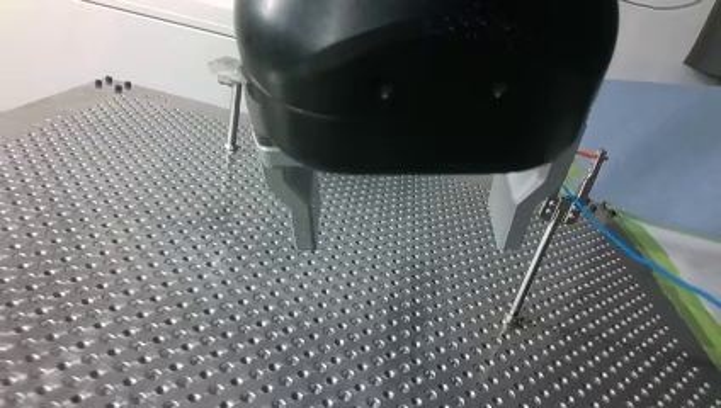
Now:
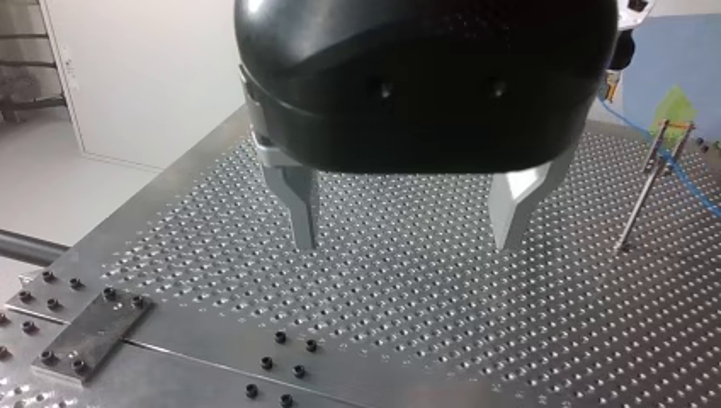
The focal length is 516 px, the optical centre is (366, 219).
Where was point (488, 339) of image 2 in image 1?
out of view
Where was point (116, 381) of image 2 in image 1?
out of view
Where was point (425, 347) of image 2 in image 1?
out of view
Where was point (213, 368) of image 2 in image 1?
out of view
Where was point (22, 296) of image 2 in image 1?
out of view
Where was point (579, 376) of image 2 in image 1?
out of view
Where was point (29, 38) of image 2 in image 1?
out of view
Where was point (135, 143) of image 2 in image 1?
out of view
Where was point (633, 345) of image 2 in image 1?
out of view
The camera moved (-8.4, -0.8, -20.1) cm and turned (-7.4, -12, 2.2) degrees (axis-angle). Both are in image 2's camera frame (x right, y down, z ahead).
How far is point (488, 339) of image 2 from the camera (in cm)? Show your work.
In image 1: out of view, so can't triangulate
Depth by eye ≈ 49.8 cm
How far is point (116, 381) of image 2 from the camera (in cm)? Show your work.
In image 1: out of view, so can't triangulate
Depth by eye ≈ 42.2 cm
